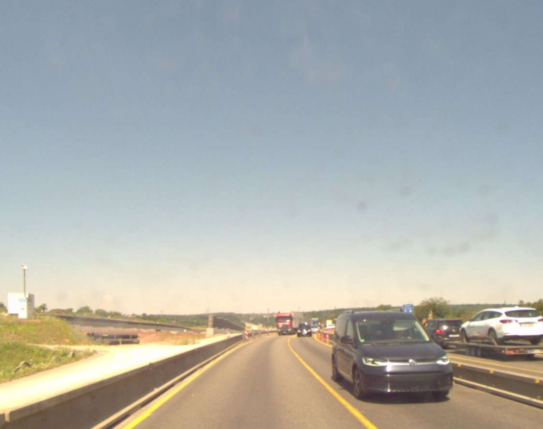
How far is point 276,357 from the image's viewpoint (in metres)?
20.8

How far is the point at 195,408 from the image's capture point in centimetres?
840

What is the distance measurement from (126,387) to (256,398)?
311 centimetres

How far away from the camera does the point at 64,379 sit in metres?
14.3

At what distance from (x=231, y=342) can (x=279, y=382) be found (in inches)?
757

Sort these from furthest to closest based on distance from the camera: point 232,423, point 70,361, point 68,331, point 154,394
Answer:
1. point 68,331
2. point 70,361
3. point 154,394
4. point 232,423

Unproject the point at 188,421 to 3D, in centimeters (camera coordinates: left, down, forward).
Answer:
(151, 361, 723)

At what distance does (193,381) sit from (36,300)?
200ft

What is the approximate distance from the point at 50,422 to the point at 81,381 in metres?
10.2

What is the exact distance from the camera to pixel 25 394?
1109 cm

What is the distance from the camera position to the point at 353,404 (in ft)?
27.2

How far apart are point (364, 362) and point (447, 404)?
6.08 ft

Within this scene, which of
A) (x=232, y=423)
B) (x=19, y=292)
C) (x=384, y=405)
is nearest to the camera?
(x=232, y=423)

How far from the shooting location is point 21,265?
52.8m

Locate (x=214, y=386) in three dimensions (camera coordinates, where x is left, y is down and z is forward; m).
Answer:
(1.57, 4.63, 11.34)

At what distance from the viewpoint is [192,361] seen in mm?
14589

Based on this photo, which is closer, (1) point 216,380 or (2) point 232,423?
(2) point 232,423

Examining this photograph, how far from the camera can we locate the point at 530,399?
723 cm

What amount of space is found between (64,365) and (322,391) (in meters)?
16.3

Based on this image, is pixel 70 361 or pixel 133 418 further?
pixel 70 361

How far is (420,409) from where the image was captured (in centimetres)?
761

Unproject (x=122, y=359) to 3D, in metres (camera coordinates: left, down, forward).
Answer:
(8.41, 7.94, 23.51)

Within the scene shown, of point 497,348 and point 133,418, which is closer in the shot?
point 133,418
